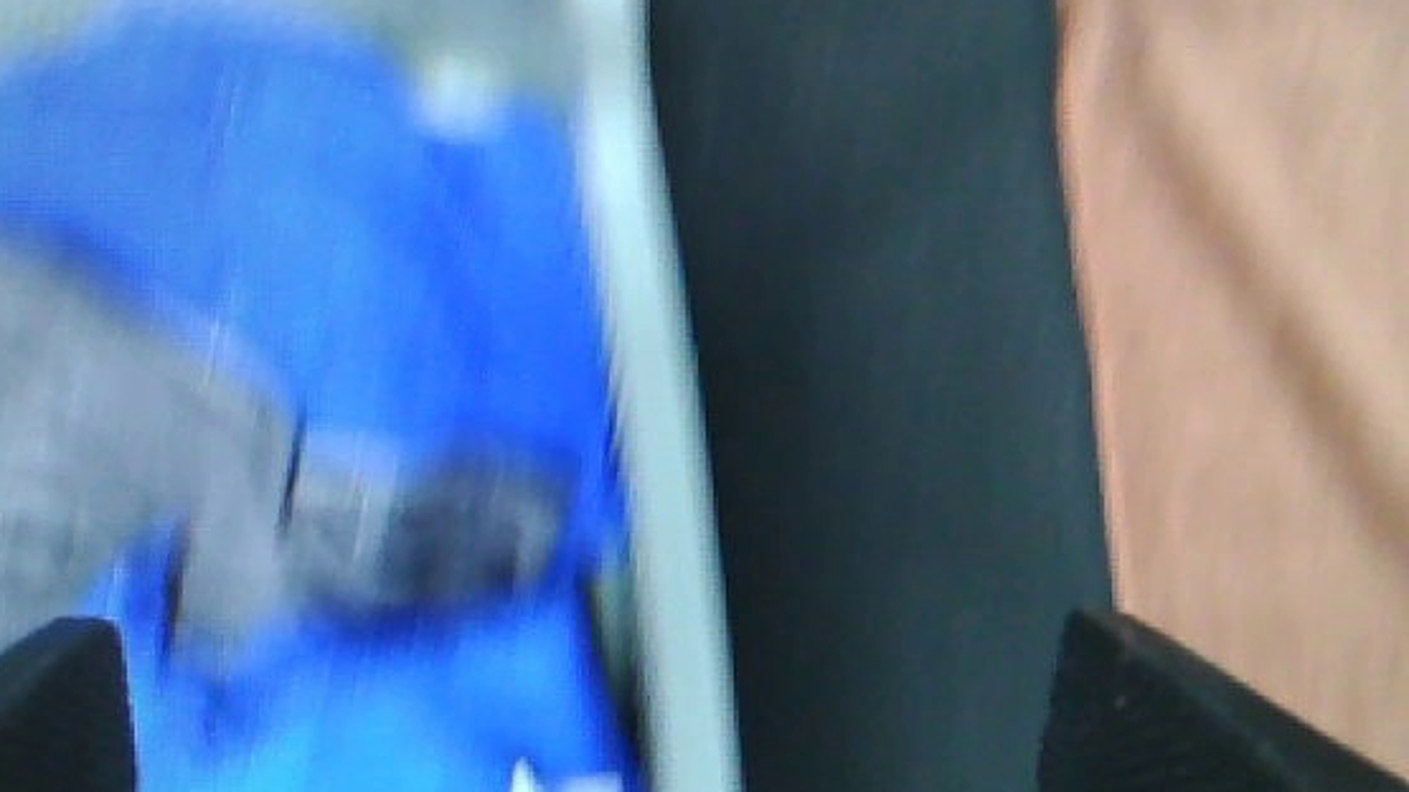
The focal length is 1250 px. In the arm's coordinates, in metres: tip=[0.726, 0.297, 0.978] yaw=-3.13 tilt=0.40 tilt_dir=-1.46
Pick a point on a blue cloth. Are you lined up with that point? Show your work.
Blue cloth: at (293, 255)
Spot straight below the gripper: (607, 538)
Gap right in the picture ≈ -0.075 m
Gap up in the picture ≈ 0.066 m
Picture right, in the arm's axes = (cos(yaw), sin(yaw)) = (cos(-3.13), sin(-3.13)) = (-1.000, -0.012)
Picture up, in the arm's axes = (-sin(yaw), cos(yaw)) = (0.012, -1.000)
Move = gap right × picture right + gap up × picture up = -0.075 × (-1.000, -0.012) + 0.066 × (0.012, -1.000) = (0.076, -0.065) m
New position = tip + move = (0.726, 0.297) + (0.076, -0.065) = (0.802, 0.232) m
Distance to move = √(0.076² + (-0.065)²) = 0.100 m
Lined up (within 0.02 m)? 0.100 ≥ 0.02, so no
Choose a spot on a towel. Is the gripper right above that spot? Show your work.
Towel: at (1257, 331)
Spot straight below the gripper: (607, 538)
Gap right in the picture ≈ 0.188 m
Gap up in the picture ≈ 0.056 m
Picture right, in the arm's axes = (cos(yaw), sin(yaw)) = (cos(-3.13), sin(-3.13)) = (-1.000, -0.012)
Picture up, in the arm's axes = (-sin(yaw), cos(yaw)) = (0.012, -1.000)
Move = gap right × picture right + gap up × picture up = 0.188 × (-1.000, -0.012) + 0.056 × (0.012, -1.000) = (-0.187, -0.058) m
New position = tip + move = (0.726, 0.297) + (-0.187, -0.058) = (0.539, 0.239) m
Distance to move = √((-0.187)² + (-0.058)²) = 0.196 m
Lined up (within 0.02 m)? 0.196 ≥ 0.02, so no
